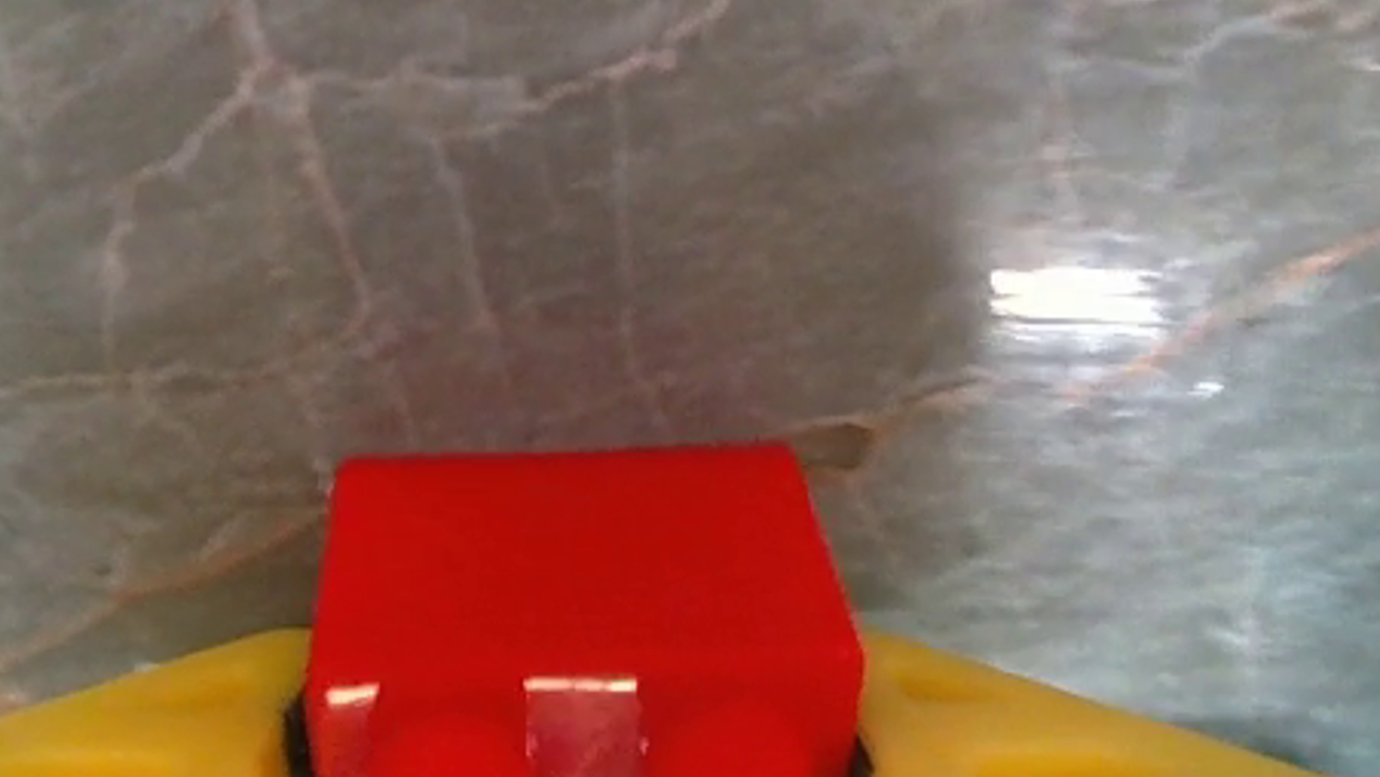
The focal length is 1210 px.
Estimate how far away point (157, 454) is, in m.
0.081
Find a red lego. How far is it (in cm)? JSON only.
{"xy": [585, 677], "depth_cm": 6.7}
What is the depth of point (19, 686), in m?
0.090
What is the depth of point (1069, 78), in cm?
7.2
